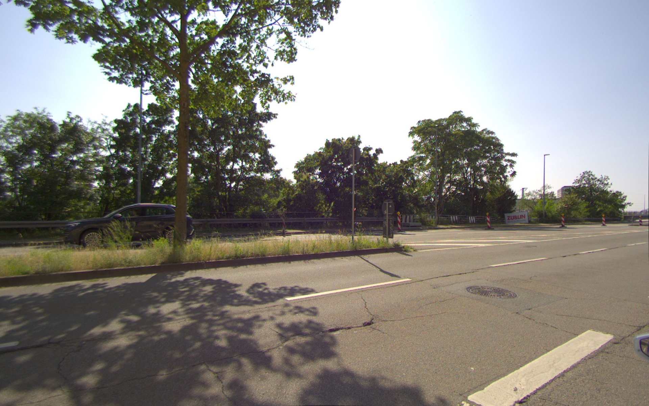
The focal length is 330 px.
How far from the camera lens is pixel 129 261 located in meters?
6.89

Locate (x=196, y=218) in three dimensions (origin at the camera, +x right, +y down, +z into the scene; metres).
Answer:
(-5.54, 0.52, 14.16)

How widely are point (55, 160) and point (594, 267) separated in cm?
2494

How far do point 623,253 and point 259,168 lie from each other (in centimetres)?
2395

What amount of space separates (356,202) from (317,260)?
21544 millimetres

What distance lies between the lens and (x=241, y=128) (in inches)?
869

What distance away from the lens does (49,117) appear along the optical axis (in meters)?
18.8

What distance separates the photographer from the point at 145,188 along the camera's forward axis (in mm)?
20702

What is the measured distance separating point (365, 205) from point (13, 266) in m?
32.6

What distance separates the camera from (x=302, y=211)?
27.3 m

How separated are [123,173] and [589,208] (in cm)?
7816

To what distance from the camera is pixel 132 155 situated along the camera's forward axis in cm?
2007

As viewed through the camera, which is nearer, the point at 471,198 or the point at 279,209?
the point at 279,209

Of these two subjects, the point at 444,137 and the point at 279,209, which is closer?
the point at 279,209

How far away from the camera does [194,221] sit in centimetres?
1446

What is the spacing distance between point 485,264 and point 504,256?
1.82 meters

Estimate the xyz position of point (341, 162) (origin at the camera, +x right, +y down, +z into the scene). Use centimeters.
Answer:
(124, -354, 2888)

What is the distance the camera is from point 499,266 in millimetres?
8024

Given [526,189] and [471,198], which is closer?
[471,198]

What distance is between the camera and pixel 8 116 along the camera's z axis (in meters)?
18.1

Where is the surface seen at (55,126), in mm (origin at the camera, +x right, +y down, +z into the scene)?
(-14304, -4024, 17546)

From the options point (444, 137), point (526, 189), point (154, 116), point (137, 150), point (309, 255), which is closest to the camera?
point (309, 255)

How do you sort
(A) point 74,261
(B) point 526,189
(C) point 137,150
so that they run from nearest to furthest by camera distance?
(A) point 74,261
(C) point 137,150
(B) point 526,189
